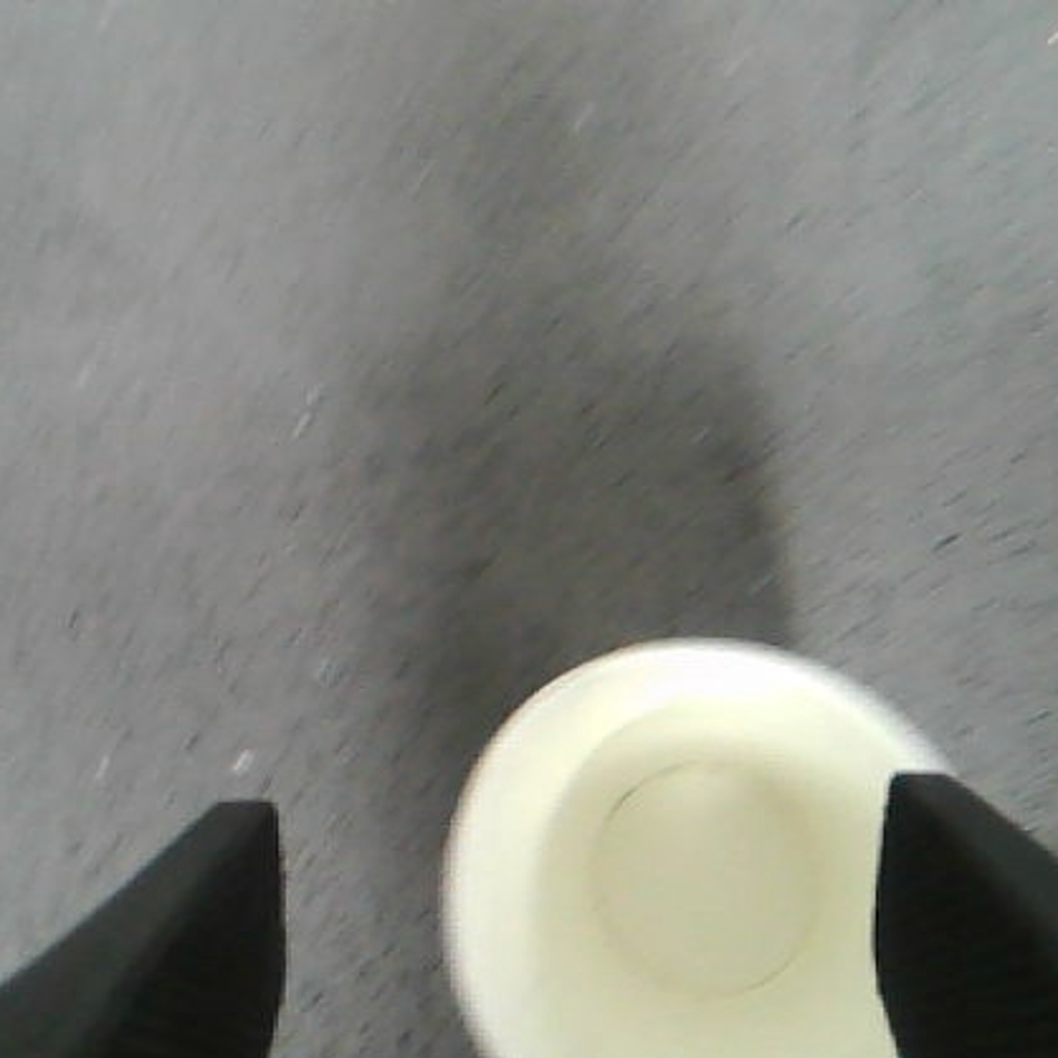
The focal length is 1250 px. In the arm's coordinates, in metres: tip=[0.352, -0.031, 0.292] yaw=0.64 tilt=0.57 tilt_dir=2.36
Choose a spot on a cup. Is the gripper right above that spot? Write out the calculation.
Cup: at (661, 859)
Where the gripper would land: (636, 815)
Gap right in the image: about 0.007 m
Gap up in the image: about -0.011 m
Image right, in the arm's axes = (cos(yaw), sin(yaw)) = (cos(0.64), sin(0.64)) = (0.802, 0.597)
Image up, in the arm's axes = (-sin(yaw), cos(yaw)) = (-0.597, 0.802)
Move = gap right * image right + gap up * image up = 0.007 * (0.802, 0.597) + (-0.011) * (-0.597, 0.802) = (0.012, -0.005) m
New position = tip + move = (0.352, -0.031) + (0.012, -0.005) = (0.364, -0.036) m
Length of the move = sqrt(0.012^2 + (-0.005)^2) = 0.013 m
Lined up (within 0.02 m)? 0.013 < 0.02, so yes
